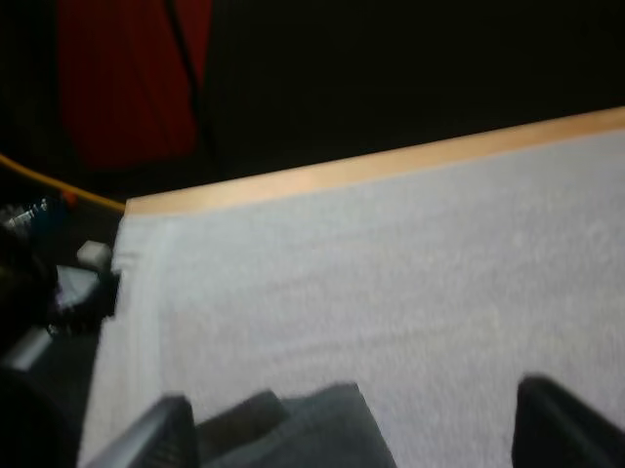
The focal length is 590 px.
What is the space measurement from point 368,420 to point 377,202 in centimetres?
23.9

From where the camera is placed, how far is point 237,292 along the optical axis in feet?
1.779

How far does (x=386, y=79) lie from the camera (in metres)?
1.019

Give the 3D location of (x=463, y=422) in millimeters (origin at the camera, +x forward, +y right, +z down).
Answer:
(432, 101, 129)

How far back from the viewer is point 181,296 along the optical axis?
1.798 feet

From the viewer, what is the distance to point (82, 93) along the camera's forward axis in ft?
3.816

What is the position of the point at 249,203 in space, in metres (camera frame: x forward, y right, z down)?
(0.617, -0.077, -0.043)

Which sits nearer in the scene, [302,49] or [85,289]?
[85,289]

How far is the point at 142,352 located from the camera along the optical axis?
513 mm

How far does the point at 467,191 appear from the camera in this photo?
58.4 centimetres

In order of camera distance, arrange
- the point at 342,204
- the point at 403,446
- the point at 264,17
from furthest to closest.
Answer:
the point at 264,17 > the point at 342,204 > the point at 403,446

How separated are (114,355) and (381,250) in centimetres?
25.3

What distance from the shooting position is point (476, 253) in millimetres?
533

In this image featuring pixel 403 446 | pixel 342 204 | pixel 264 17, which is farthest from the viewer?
pixel 264 17

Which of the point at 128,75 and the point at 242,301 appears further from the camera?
the point at 128,75

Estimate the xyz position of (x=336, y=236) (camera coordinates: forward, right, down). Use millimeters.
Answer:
(570, 12, -8)

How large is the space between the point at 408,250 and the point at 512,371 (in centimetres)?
14.6

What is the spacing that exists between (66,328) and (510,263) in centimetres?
40.0

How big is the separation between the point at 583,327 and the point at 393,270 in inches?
6.32

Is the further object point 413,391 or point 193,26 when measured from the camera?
point 193,26

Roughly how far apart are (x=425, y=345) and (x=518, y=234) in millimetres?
145

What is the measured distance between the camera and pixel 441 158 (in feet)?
2.030

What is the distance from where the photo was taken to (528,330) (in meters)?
0.475
